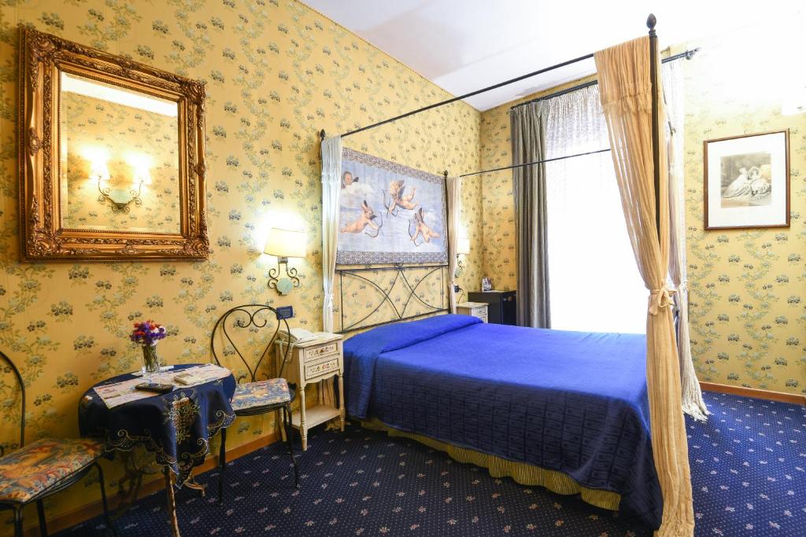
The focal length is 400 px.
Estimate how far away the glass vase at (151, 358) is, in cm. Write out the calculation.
Edges: (149, 343), (153, 373)
Actual span across the line of sight ≈ 16.4 cm
Span in the image = √((153 − 149)² + (373 − 343)²) = 30 px
Depth = focal length × actual span ÷ span in the image = 400 × 16.4 ÷ 30 = 218.7 cm
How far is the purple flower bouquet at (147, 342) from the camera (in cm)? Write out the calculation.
Edges: (148, 319), (148, 373)
Actual span across the line of sight ≈ 29.7 cm
Span in the image = 373 − 319 = 54 px
Depth = focal length × actual span ÷ span in the image = 400 × 29.7 ÷ 54 = 220.0 cm
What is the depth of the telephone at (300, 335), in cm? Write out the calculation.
Edges: (289, 334), (315, 334)
Actual span across the line of sight ≈ 19.6 cm
Span in the image = 315 − 289 = 26 px
Depth = focal length × actual span ÷ span in the image = 400 × 19.6 ÷ 26 = 301.5 cm
